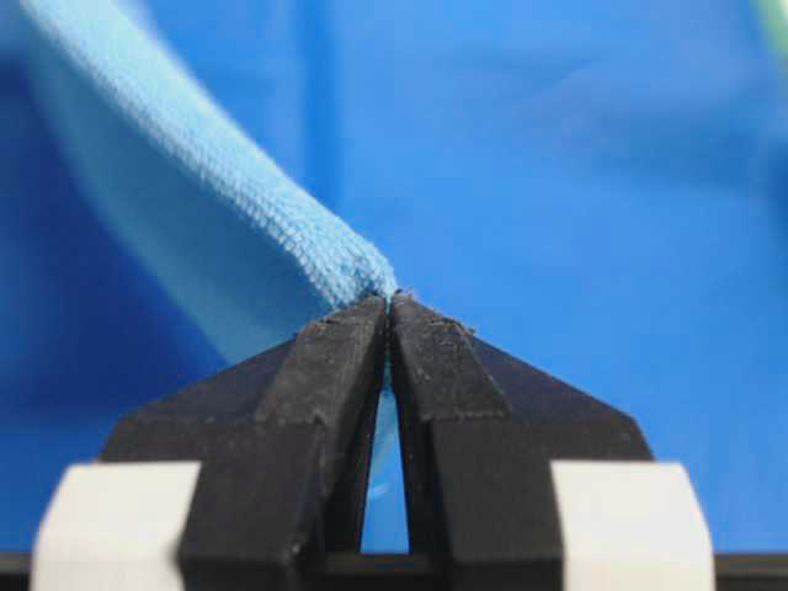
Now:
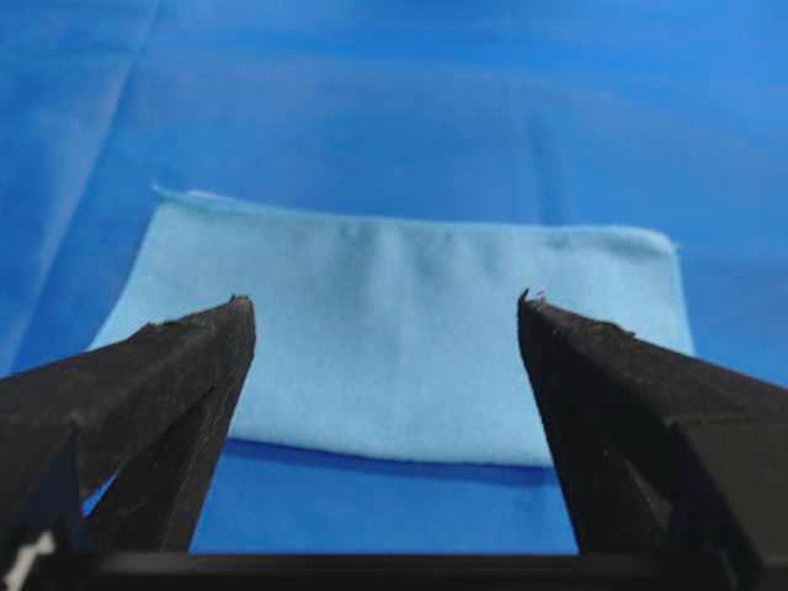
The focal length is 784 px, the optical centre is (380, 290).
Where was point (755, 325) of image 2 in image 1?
[519, 156]
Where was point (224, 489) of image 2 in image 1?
out of view
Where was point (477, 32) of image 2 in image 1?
out of view
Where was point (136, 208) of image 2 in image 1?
out of view
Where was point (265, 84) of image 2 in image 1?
out of view
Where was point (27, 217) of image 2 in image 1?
out of view
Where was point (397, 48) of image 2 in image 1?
out of view
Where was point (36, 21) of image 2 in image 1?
out of view
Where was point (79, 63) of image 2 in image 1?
out of view
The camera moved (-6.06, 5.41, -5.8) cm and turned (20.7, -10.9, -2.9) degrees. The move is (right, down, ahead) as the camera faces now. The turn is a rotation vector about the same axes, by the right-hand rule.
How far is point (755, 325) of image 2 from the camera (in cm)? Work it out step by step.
In image 1: (519, 156)
Lens distortion: small
With the camera's turn undone = (519, 156) rotated by (-20.7, 10.9, 2.9) degrees = (683, 455)
Disparity in y = 455 - 325 = 130 px
Pixels from centre = 455 - 290 = 165 px
Depth = (focal length · move down - pixels from centre · move ahead) / disparity = (784 · 5.41 - 165 · (-5.8)) / 130 = (4241.44 - (-957)) / 130 = 5198.44 / 130 = 40.0 cm
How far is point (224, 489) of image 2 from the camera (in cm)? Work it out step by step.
In image 1: out of view, so can't triangulate
Estimated depth ≈ 34.0 cm
